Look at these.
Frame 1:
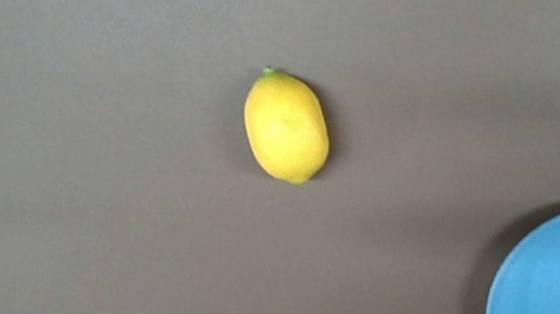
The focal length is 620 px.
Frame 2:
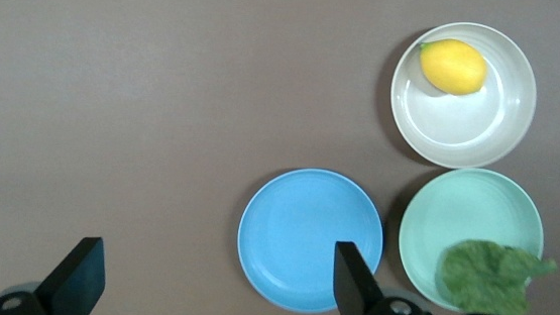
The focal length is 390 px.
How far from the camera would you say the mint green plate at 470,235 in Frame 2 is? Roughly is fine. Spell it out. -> fifty-five centimetres
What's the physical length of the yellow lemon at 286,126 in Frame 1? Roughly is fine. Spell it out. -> nine centimetres
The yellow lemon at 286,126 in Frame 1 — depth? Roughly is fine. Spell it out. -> forty-seven centimetres
